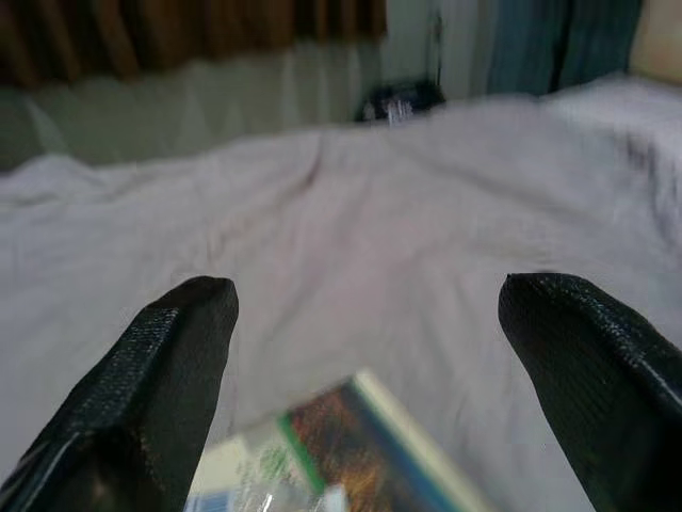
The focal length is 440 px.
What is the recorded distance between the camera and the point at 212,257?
62.7cm

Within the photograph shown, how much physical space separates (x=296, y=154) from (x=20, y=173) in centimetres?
55.4

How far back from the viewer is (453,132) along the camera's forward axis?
982 millimetres

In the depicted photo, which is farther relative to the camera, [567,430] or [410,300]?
[410,300]

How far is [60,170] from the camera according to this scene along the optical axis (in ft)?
2.85

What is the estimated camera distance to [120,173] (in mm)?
871

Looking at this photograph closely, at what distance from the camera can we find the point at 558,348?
8.0 centimetres

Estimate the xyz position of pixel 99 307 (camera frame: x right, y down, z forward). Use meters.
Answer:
(-0.312, 0.068, 0.547)

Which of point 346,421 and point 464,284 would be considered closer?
point 346,421

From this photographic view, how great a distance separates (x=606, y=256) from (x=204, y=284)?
24.49 inches

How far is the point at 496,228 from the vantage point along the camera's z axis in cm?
66.0

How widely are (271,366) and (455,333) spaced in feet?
0.69

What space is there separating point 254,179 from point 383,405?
0.55 metres

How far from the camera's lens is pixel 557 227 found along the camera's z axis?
64.7 centimetres

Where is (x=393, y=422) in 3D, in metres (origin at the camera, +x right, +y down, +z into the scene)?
(0.048, 0.156, 0.396)

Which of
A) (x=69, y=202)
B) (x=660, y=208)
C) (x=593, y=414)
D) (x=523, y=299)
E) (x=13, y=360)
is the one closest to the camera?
(x=593, y=414)

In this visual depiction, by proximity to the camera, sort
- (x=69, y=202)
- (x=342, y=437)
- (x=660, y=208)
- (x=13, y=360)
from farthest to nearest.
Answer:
(x=69, y=202), (x=660, y=208), (x=13, y=360), (x=342, y=437)

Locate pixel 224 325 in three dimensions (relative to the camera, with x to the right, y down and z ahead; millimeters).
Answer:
(-27, 16, 97)

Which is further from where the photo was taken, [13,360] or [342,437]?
[13,360]

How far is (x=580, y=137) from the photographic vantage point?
2.996ft

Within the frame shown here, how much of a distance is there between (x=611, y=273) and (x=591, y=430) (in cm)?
56.9

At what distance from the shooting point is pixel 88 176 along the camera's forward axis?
85.8 cm

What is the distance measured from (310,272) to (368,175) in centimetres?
32.6
